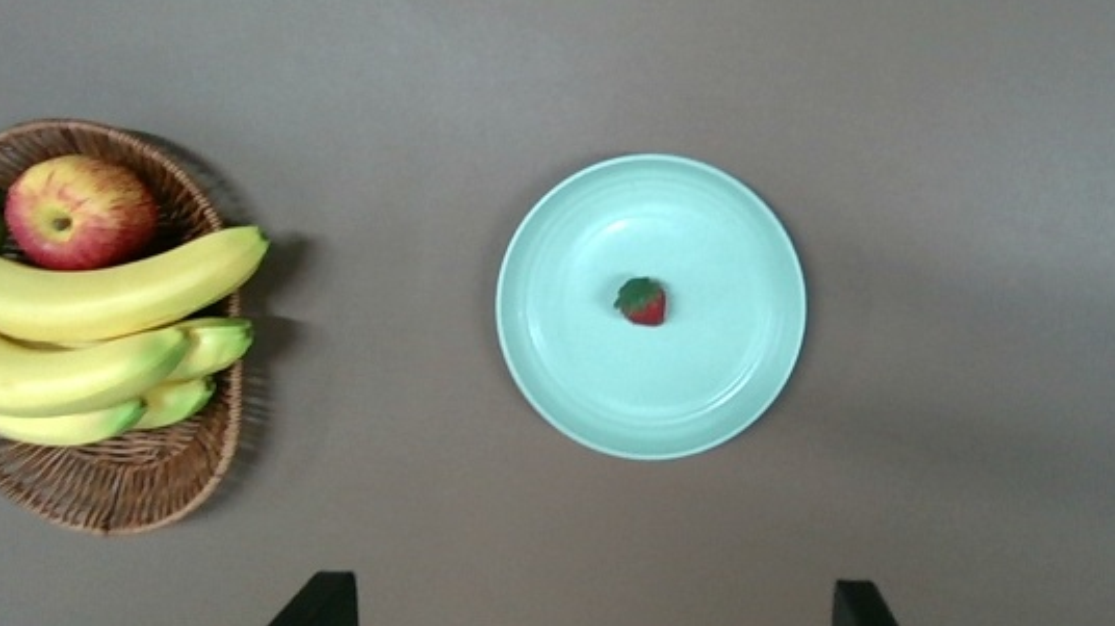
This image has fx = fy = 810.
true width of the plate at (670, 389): 20 cm
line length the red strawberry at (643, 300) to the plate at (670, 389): 7 cm
